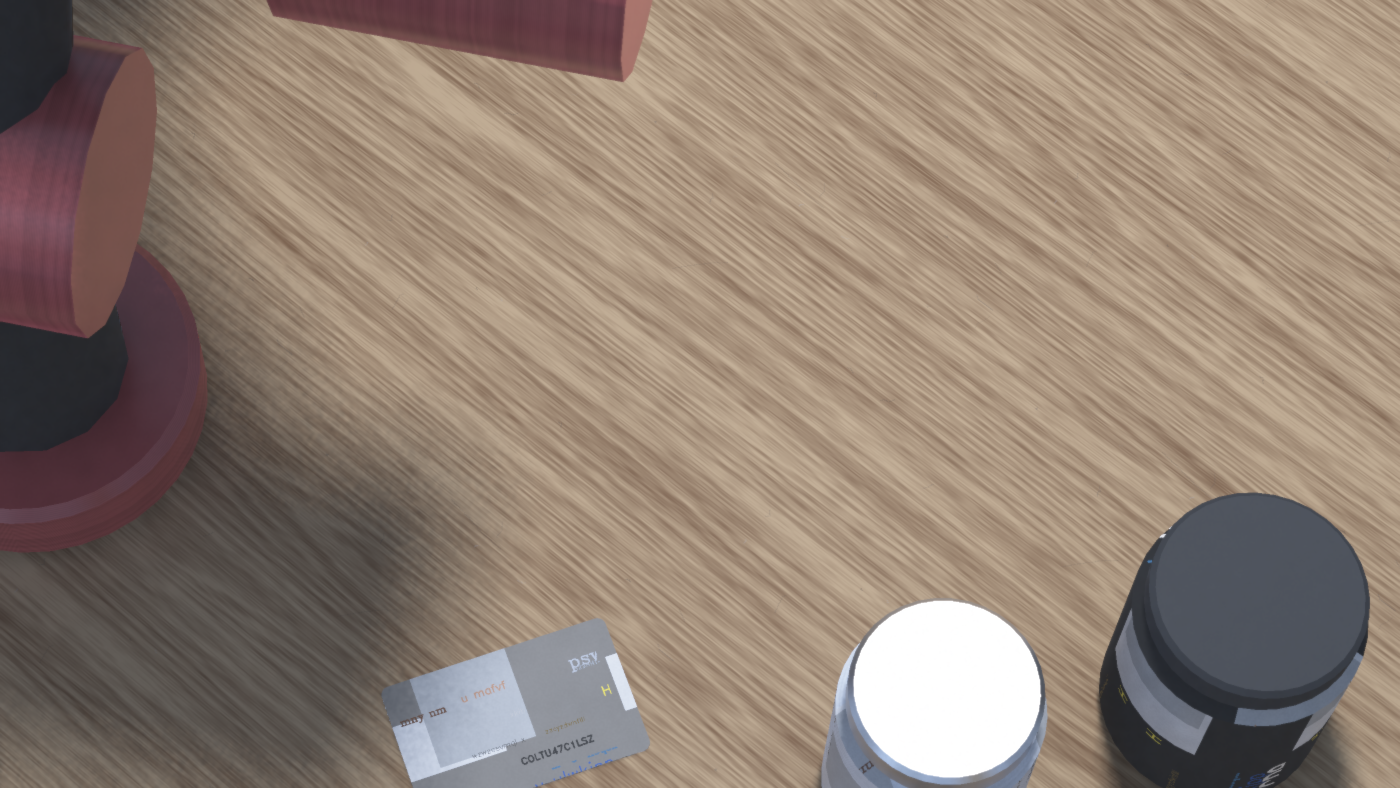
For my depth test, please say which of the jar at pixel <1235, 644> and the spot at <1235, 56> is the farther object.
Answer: The spot at <1235, 56> sits farther back.
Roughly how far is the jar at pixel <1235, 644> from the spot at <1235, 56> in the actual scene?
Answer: It comes to 0.31 m.
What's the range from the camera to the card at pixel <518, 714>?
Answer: 1.25 m, roughly.
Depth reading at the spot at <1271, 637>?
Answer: 1.15 m, roughly.
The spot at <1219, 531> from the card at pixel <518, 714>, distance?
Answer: Around 0.26 m.
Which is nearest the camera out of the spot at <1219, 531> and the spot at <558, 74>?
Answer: The closer one is the spot at <1219, 531>.
